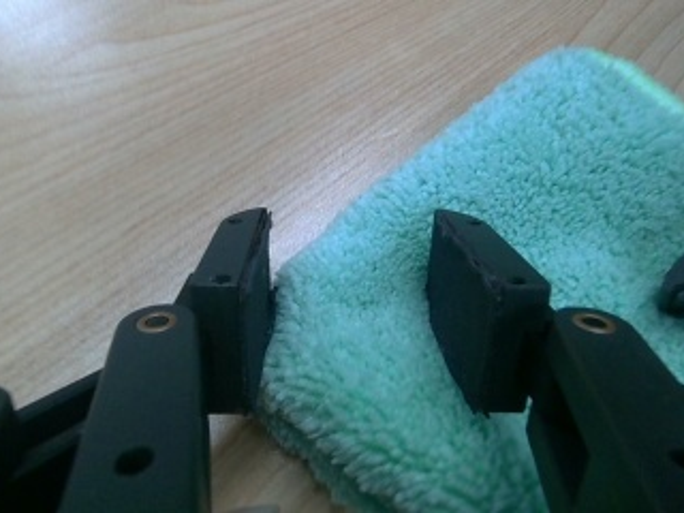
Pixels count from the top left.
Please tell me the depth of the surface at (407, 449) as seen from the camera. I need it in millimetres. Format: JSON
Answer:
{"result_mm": 81}
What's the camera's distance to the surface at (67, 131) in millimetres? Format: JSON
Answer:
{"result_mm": 126}
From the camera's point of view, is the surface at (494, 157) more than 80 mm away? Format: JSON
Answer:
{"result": true}
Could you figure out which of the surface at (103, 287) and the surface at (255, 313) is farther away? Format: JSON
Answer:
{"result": "surface at (103, 287)"}
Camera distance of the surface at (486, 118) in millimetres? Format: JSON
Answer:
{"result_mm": 113}
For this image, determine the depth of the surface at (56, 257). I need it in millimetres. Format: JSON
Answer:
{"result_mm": 110}
